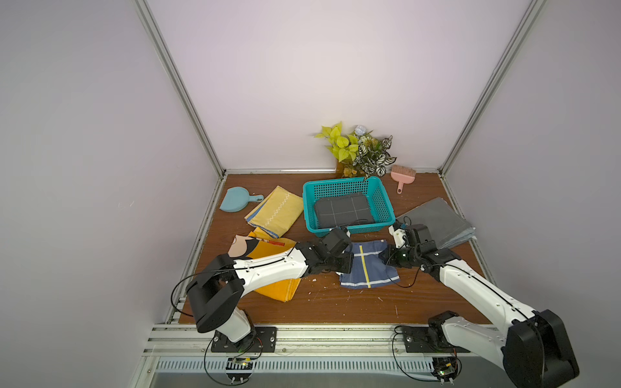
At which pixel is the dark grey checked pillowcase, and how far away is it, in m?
(352, 209), 1.062 m
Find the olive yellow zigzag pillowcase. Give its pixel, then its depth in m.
(274, 214), 1.051 m
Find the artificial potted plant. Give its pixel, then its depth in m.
(353, 161), 0.926 m
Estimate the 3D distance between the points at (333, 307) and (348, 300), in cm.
5.9
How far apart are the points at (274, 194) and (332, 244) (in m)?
0.56
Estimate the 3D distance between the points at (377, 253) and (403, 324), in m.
0.24
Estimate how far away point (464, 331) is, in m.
0.57
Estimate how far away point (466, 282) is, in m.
0.52
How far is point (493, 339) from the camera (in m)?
0.50
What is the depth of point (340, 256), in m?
0.68
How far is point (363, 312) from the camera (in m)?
0.81
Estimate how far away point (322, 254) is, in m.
0.65
